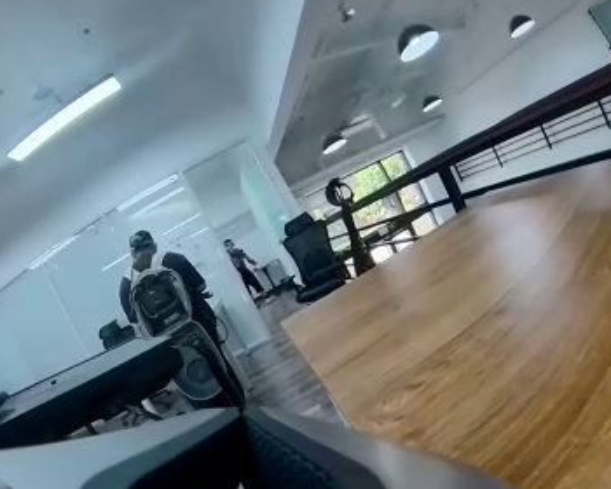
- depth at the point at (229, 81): 2.96 m
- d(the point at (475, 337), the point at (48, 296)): 4.11 m
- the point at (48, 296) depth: 2.37 m
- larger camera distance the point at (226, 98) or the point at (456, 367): The point at (226, 98)
